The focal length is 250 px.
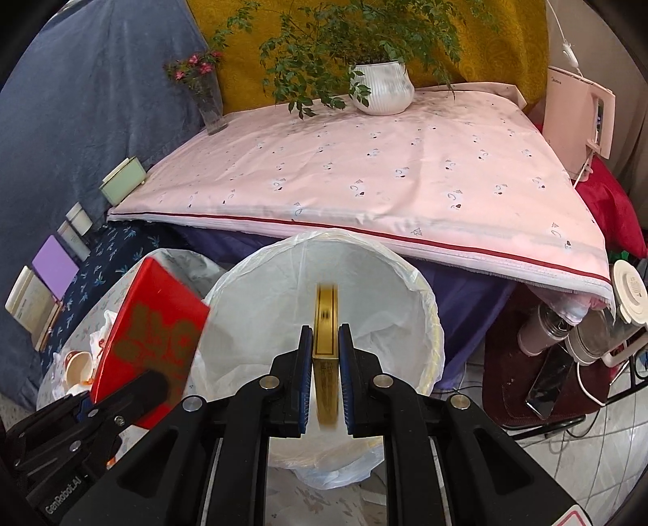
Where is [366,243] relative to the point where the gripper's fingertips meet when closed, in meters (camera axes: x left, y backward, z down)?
(-0.043, -0.137, -0.067)

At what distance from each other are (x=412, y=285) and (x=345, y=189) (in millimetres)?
159

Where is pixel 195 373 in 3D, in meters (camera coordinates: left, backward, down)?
(0.130, -0.212, 0.101)

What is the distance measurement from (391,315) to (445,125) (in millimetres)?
406

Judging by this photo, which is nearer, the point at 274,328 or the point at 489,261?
the point at 489,261

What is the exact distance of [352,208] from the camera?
11.09 inches

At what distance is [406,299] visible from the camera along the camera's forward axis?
25.3 cm

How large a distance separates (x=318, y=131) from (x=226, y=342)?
0.476 m

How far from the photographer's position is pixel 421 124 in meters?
0.426

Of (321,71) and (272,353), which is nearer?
(272,353)

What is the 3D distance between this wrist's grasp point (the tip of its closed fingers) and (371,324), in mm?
255

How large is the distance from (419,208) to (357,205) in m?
0.073

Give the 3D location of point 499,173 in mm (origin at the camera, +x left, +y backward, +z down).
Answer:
(-248, -274, -140)

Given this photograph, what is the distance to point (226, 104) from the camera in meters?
0.931

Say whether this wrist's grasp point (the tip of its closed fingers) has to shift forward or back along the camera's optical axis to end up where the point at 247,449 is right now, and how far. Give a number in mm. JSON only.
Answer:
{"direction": "back", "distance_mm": 79}

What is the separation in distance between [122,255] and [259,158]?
549 millimetres

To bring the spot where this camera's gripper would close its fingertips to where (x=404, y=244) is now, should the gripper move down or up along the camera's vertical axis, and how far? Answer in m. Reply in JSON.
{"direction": "up", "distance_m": 0.065}

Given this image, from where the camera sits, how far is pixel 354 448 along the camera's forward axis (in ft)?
0.480

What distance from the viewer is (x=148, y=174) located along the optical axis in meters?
0.769

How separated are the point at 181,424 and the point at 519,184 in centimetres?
40.0

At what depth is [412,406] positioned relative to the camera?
0.065 metres

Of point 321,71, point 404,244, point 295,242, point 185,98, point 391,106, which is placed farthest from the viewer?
point 185,98

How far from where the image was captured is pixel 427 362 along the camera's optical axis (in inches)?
7.03

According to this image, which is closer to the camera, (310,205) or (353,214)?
(353,214)

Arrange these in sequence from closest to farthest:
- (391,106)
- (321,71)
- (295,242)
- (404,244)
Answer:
(404,244) < (295,242) < (321,71) < (391,106)

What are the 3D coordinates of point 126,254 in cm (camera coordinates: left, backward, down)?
(63.5, -61.3, -5.6)

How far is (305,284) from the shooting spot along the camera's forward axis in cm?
34.8
